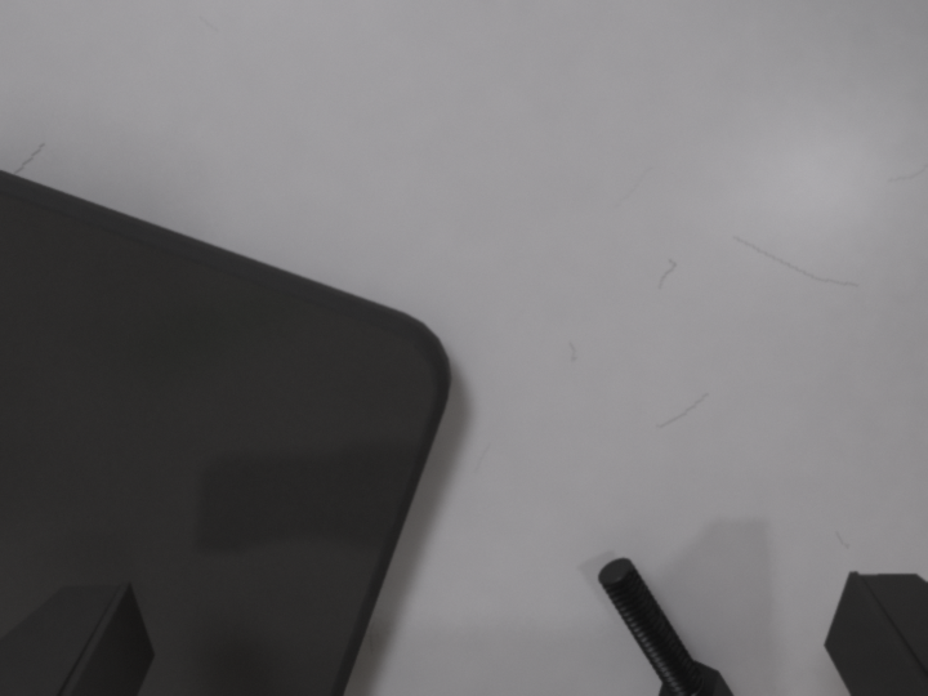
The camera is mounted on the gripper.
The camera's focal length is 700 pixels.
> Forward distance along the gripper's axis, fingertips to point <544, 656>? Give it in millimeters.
14 millimeters
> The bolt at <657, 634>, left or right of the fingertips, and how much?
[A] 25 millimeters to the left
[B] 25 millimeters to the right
[B]
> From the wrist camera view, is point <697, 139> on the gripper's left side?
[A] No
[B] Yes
[A]
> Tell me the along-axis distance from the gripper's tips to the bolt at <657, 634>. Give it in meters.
0.009 meters
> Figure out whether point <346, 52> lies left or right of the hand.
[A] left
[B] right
[A]
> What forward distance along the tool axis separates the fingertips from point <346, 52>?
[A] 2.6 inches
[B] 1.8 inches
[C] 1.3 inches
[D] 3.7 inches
[B]
